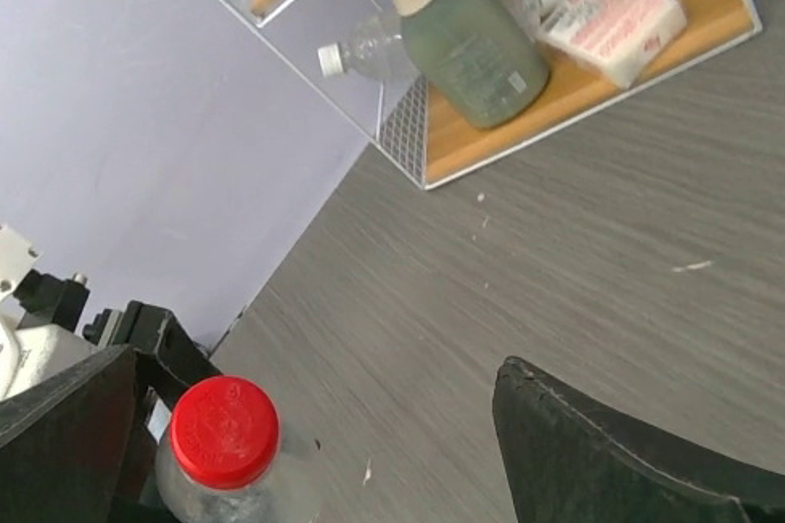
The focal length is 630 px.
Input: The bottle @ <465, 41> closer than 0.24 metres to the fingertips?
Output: nope
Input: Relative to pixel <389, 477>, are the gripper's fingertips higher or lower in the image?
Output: higher
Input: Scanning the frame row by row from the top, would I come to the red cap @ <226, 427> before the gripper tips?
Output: nope
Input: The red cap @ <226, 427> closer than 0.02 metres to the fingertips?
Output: nope
